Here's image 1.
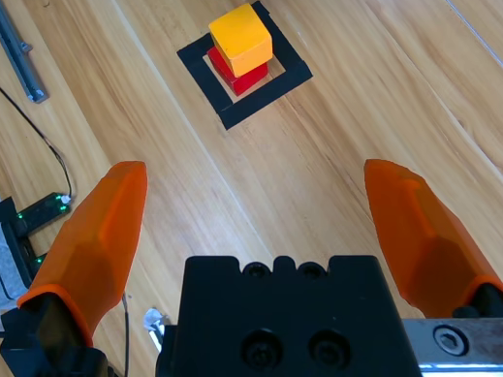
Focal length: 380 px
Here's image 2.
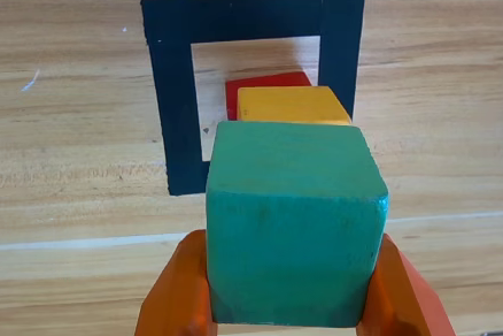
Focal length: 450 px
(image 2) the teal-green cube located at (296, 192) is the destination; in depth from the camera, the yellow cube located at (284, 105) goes closer
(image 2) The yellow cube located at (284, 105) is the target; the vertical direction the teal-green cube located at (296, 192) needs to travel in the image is up.
